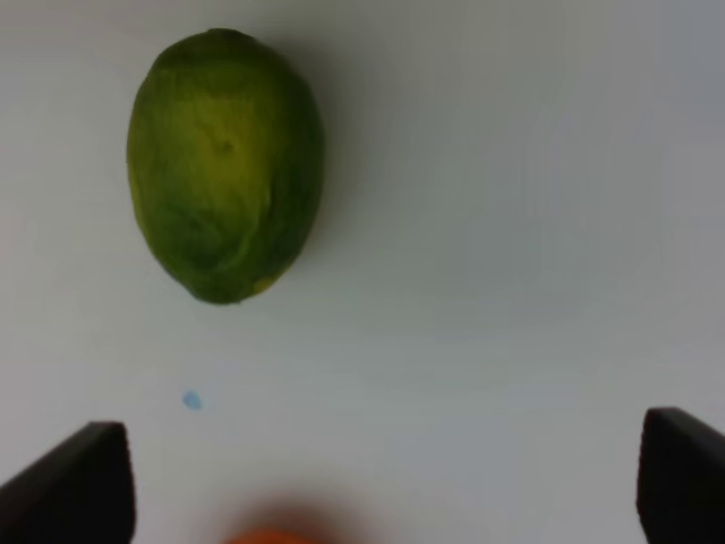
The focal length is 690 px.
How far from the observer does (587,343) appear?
256 mm

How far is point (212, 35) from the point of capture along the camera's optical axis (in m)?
0.218

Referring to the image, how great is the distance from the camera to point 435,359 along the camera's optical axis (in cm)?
26.2

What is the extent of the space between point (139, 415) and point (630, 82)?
0.731 ft

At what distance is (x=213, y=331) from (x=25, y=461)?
9.7 cm

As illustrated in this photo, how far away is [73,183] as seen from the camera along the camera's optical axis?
0.268 meters

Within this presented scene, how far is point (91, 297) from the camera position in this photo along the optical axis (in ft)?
0.892

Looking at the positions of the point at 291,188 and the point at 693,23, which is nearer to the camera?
the point at 291,188

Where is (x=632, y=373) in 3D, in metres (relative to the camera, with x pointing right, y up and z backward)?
(0.098, -0.037, -0.256)

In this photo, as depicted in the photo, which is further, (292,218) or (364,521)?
(364,521)

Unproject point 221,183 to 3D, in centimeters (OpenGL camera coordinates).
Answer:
(-4.2, 2.7, -20.3)

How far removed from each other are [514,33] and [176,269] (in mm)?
144

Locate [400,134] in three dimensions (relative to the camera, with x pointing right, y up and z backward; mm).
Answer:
(13, 52, -255)

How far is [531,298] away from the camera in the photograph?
25.6 cm

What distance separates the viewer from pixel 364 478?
270mm

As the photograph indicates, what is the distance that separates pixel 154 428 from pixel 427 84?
0.170 meters

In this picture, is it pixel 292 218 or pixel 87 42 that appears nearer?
pixel 292 218

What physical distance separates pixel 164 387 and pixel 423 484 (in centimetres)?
10.8

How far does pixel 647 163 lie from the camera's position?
24.8 cm

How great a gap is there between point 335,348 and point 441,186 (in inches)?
2.89

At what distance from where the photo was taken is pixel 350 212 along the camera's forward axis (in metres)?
0.259
